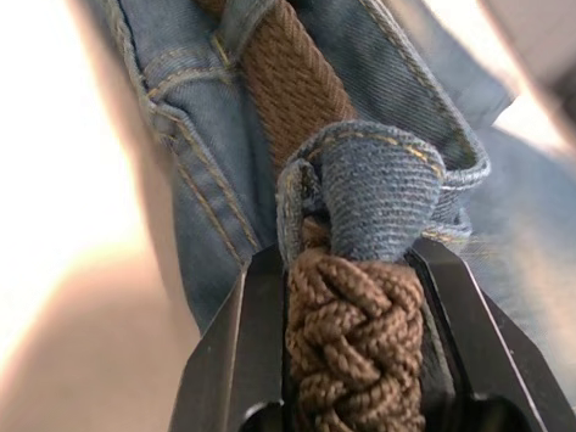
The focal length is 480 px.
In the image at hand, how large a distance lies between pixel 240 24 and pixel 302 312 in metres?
0.092

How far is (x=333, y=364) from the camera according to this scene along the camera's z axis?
5.9 centimetres

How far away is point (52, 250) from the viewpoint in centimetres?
10.6

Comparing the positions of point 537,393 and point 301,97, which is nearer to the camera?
point 537,393

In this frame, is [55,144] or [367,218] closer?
[367,218]

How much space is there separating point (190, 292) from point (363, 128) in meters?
0.059

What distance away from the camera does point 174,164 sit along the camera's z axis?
123mm

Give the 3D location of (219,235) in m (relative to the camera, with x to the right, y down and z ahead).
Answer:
(-0.016, 0.005, 0.114)

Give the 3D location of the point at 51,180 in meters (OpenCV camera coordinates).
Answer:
(-0.055, -0.008, 0.115)

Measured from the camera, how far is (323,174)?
77 millimetres

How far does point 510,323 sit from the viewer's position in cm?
6.5

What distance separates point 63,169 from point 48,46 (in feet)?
0.131

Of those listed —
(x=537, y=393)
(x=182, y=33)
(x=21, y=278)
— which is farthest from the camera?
(x=182, y=33)

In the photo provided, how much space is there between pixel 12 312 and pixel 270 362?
0.063 m

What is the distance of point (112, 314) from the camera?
4.14 inches

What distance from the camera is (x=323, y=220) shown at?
77 millimetres

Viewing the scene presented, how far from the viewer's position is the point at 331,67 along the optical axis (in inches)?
4.93

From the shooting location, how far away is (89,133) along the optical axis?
125 mm

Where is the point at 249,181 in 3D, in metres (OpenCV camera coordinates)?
(-0.009, -0.008, 0.120)

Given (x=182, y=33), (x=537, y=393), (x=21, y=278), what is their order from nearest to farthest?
(x=537, y=393)
(x=21, y=278)
(x=182, y=33)

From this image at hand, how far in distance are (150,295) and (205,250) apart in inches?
0.62

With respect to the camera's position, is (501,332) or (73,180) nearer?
(501,332)

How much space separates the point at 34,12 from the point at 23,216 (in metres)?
0.066
